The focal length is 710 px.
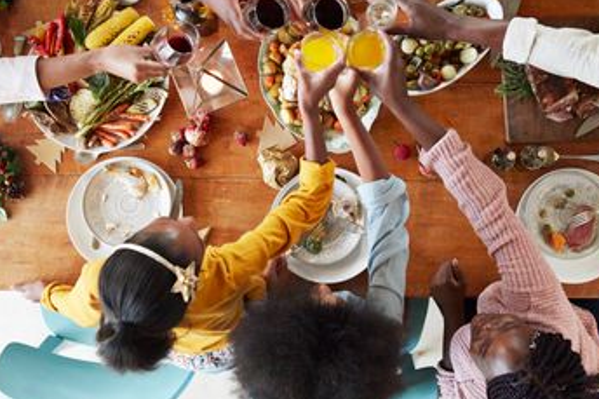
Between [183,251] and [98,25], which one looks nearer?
[183,251]

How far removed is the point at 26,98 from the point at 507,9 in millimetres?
1347

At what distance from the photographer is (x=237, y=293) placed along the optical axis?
1860mm

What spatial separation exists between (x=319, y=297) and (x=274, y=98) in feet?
1.87

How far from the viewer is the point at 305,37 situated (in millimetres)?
1884

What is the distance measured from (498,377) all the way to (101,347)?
909 mm

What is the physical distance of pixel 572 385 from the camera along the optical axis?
164cm

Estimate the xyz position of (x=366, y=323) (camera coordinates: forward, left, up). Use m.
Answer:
(1.61, -0.15, -0.27)

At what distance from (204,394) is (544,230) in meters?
1.72

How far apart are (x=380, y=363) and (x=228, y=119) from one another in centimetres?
81

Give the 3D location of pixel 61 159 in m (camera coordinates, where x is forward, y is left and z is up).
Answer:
(2.01, 0.67, 0.12)

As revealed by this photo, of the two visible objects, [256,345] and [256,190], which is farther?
[256,190]

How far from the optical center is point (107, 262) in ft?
5.54

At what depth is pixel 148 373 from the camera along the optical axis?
2.08 m

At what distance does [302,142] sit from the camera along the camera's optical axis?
1964 mm

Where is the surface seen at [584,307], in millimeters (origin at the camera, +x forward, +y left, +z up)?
(2308, -915, -344)

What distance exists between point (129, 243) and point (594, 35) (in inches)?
50.0

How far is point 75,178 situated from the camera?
2020mm

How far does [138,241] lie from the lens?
5.58 ft

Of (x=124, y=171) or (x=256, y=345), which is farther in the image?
(x=124, y=171)

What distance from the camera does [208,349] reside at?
6.36 ft
